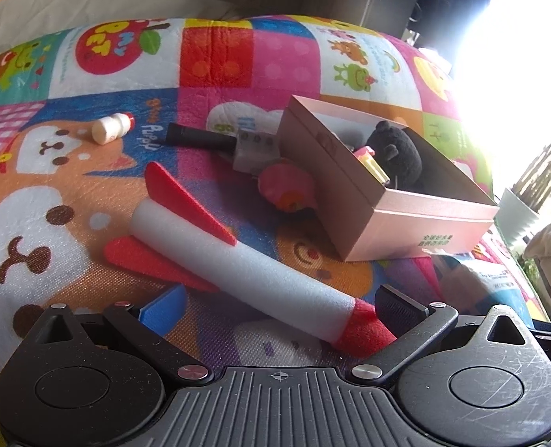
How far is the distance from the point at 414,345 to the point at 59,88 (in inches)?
18.46

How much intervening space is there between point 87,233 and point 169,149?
0.461 feet

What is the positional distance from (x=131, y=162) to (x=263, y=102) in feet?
0.691

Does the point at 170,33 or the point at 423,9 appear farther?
the point at 423,9

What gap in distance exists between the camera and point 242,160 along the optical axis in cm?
28.1

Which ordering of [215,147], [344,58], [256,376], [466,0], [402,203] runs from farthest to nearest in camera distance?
[466,0] > [344,58] > [215,147] > [402,203] > [256,376]

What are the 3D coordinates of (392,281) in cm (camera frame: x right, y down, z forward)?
(9.4, 4.7, 22.3)

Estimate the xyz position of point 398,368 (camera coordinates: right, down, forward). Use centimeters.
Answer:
(3.1, 3.7, 6.4)

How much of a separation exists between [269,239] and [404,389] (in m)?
0.172

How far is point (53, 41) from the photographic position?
0.296 metres

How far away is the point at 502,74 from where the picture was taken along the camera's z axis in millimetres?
1598

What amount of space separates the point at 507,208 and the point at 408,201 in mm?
1701

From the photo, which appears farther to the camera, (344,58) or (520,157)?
(520,157)

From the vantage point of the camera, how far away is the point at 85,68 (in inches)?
12.13

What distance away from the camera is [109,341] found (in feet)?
0.278

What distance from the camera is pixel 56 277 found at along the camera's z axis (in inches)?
5.32

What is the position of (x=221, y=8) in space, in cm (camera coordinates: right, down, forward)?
(-18.4, -71.3, 77.8)

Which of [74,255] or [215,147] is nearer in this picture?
[74,255]

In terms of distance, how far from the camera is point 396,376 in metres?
0.064

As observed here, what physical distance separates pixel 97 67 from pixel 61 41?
4.21 inches

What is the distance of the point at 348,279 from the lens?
0.212 m

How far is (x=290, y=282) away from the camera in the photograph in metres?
0.151

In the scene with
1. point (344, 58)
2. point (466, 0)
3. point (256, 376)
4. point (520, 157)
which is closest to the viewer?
point (256, 376)
